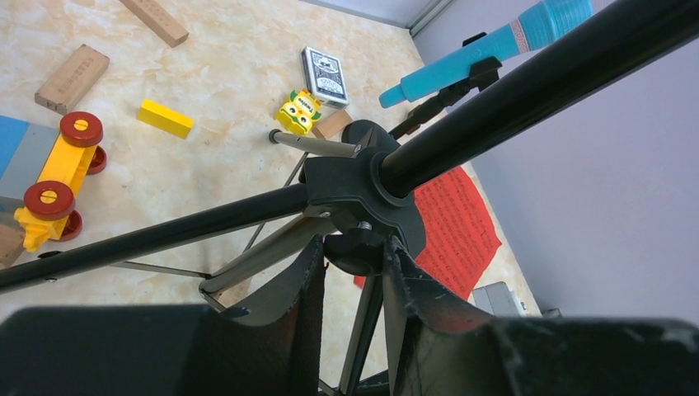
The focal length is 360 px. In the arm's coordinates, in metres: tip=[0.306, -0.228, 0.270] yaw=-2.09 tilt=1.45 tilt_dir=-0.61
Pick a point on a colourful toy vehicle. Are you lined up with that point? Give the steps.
Colourful toy vehicle: at (49, 219)
Spot straight below the gripper: (355, 244)
Offset right in the picture ~ -0.124 m
Offset up in the picture ~ 0.054 m
Picture right, in the arm's axes = (cos(yaw), sin(yaw)) = (cos(-2.09), sin(-2.09)) = (-0.496, -0.868)
Picture up, in the arm's axes = (-sin(yaw), cos(yaw)) = (0.868, -0.496)
Move = offset right * picture right + offset up * picture up = -0.124 * (-0.496, -0.868) + 0.054 * (0.868, -0.496) = (0.108, 0.081) m
Goal = tip + move = (0.306, -0.228) + (0.108, 0.081) = (0.414, -0.147) m
Length of the move = sqrt(0.108**2 + 0.081**2) = 0.135 m
Lined up (within 0.02 m)? 0.135 >= 0.02, so no
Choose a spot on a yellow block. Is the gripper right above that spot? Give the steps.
Yellow block: at (156, 115)
Spot straight below the gripper: (355, 244)
Offset right in the picture ~ -0.088 m
Offset up in the picture ~ 0.197 m
Picture right, in the arm's axes = (cos(yaw), sin(yaw)) = (cos(-2.09), sin(-2.09)) = (-0.496, -0.868)
Picture up, in the arm's axes = (-sin(yaw), cos(yaw)) = (0.868, -0.496)
Move = offset right * picture right + offset up * picture up = -0.088 * (-0.496, -0.868) + 0.197 * (0.868, -0.496) = (0.215, -0.021) m
Goal = tip + move = (0.306, -0.228) + (0.215, -0.021) = (0.521, -0.249) m
Length of the move = sqrt(0.215**2 + (-0.021)**2) = 0.216 m
Lined up (within 0.02 m)? 0.216 >= 0.02, so no
